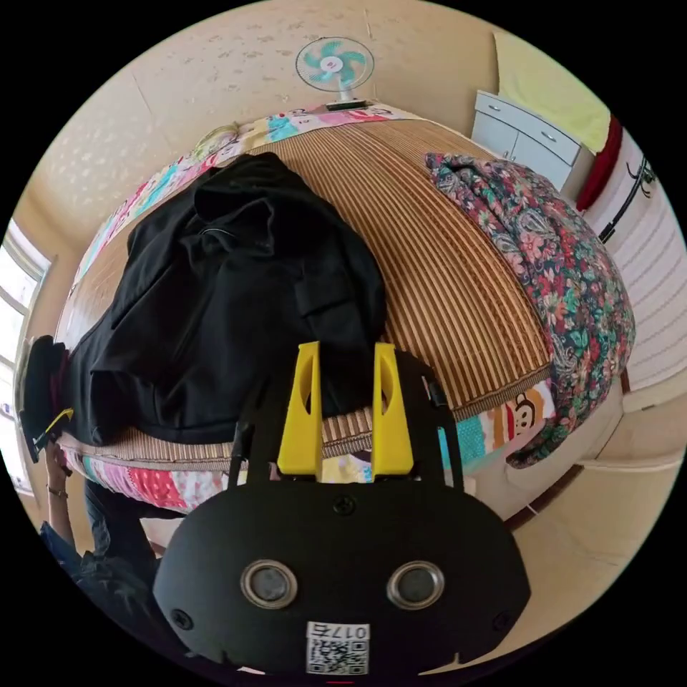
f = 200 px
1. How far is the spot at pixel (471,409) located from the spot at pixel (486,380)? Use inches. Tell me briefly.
roughly 1.1 in
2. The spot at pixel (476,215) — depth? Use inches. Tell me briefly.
The spot at pixel (476,215) sits about 7.2 in away.
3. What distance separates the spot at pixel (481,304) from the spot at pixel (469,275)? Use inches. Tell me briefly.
Around 1.4 in, point to point.
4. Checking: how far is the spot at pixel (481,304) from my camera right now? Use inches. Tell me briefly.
The depth is 6.5 in.
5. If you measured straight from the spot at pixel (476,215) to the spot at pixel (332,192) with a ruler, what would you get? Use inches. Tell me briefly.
7.9 in or so.
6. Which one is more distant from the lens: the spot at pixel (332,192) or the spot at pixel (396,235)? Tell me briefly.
That would be the spot at pixel (332,192).
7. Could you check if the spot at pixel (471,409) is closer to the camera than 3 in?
no
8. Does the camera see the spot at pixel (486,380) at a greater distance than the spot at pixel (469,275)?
no
